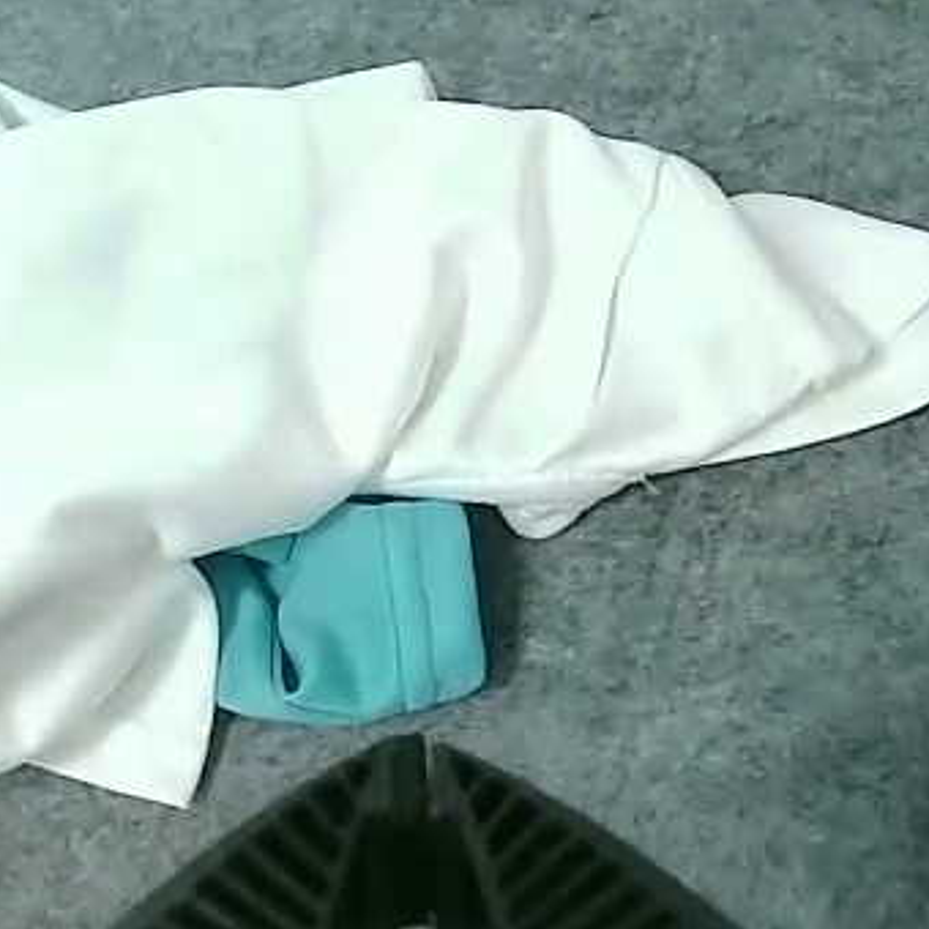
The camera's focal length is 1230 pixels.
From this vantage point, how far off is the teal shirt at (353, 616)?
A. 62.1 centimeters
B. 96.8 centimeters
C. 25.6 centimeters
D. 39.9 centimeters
C
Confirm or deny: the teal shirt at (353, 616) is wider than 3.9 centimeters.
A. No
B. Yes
B
